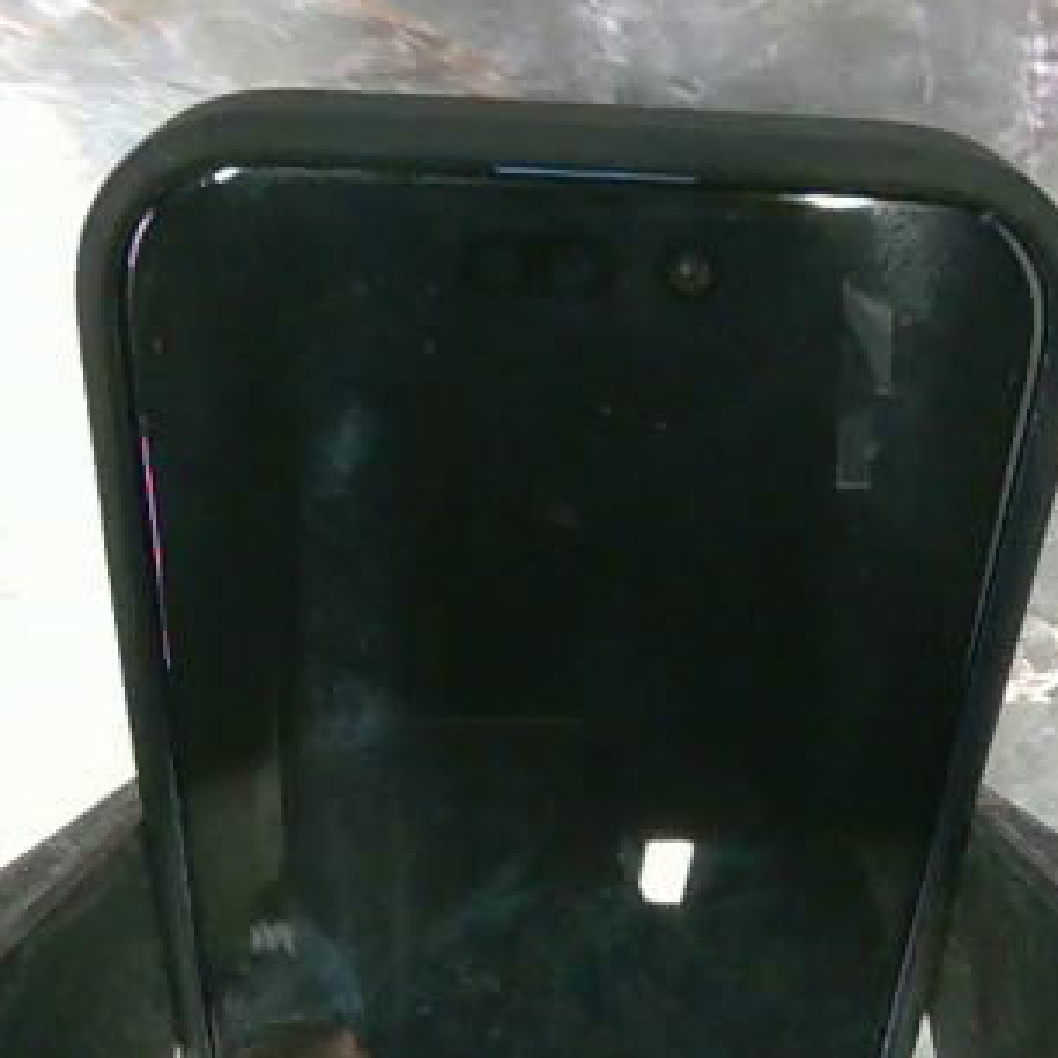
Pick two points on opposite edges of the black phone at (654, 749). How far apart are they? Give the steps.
Real size ≈ 7.2 cm
Endpoints: (132, 725), (978, 764)
Size in pixels = sqrt((978 - 132)^2 + (764 - 725)^2) = 847 px
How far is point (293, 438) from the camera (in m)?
0.102
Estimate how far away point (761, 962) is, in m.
0.125
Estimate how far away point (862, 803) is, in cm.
11.7
